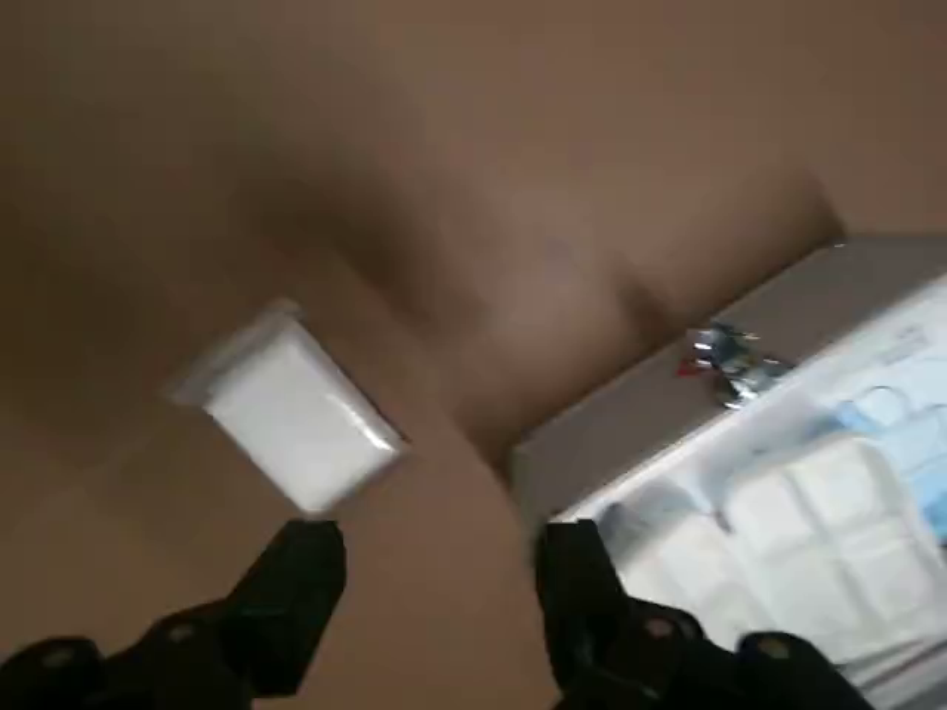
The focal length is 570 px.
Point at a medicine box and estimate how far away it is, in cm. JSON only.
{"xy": [298, 419], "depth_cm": 33.4}
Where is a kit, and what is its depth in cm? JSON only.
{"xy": [770, 490], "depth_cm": 27.3}
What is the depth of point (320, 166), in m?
0.325
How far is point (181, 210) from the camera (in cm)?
32.6
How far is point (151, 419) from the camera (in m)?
0.352
